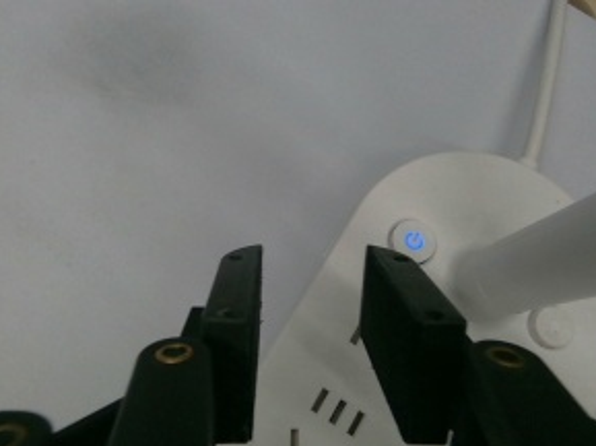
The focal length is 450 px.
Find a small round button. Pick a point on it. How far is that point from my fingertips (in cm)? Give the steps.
Where the fingertips would meet: at (302, 273), depth ≈ 11.2 cm
Small round button: at (411, 236), depth ≈ 15.4 cm
Ahead = object depth − fingertip depth = 15.4 − 11.2 = 4.2 cm
Right of the fingertips ≈ 4.1 cm
Down from the fingertips ≈ -1.0 cm
Distance = √(ahead² + right² + down²) = √(4.2² + 4.1² + (-1.0)²) = 6.0 cm
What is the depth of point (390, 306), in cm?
8.8
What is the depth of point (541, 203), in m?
0.167
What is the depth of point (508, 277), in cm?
12.7
